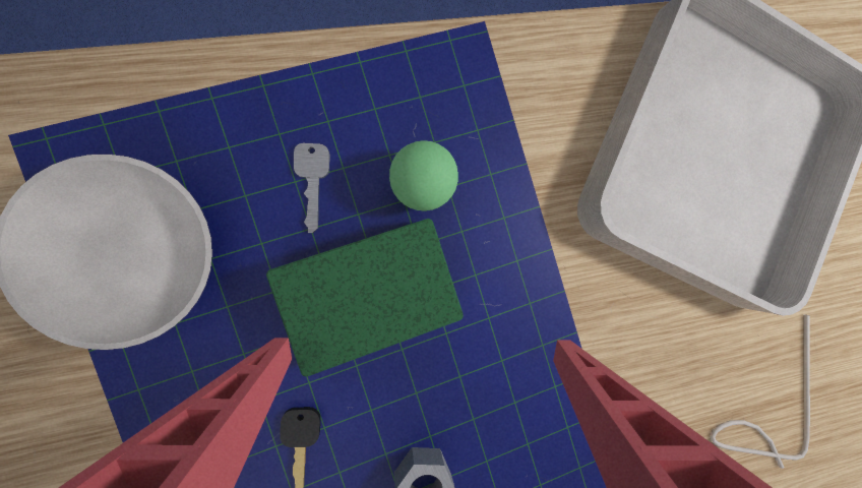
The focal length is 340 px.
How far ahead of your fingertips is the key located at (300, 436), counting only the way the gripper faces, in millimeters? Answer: 49 mm
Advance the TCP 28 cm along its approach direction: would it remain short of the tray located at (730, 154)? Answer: no
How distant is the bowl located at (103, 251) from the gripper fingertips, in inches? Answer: 7.7 in
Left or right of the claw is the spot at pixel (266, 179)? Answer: left
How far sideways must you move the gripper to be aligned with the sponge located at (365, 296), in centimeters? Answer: left: 3.3 cm
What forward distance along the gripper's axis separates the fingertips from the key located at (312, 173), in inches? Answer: 4.3 in
